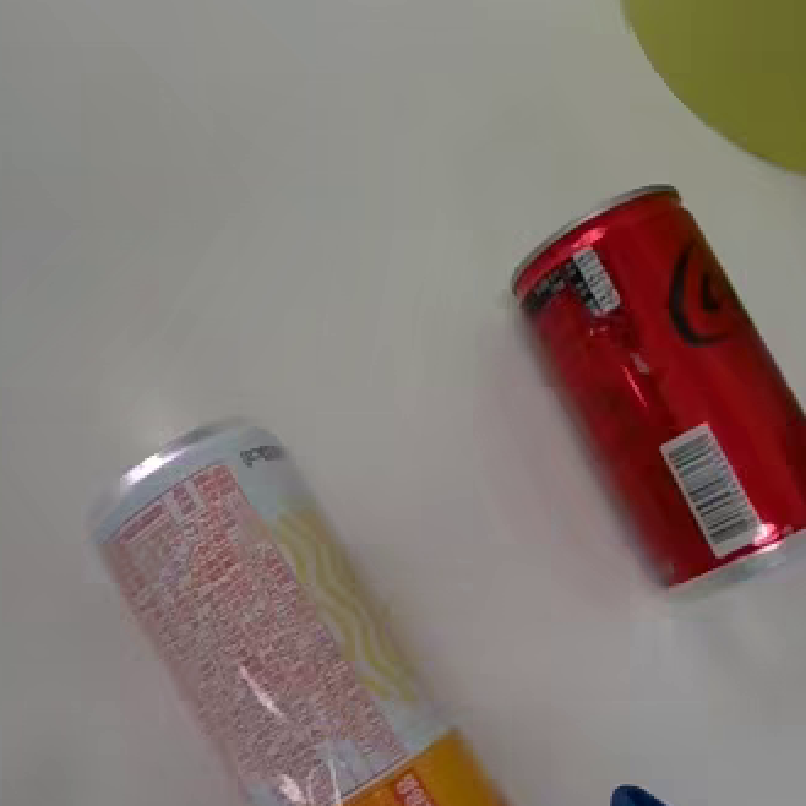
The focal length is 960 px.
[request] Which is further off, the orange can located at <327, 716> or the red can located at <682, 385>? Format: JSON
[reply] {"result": "red can"}
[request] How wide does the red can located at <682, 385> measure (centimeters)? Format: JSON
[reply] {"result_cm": 5.3}
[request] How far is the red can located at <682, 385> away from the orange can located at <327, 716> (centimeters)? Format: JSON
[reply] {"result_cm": 12.7}
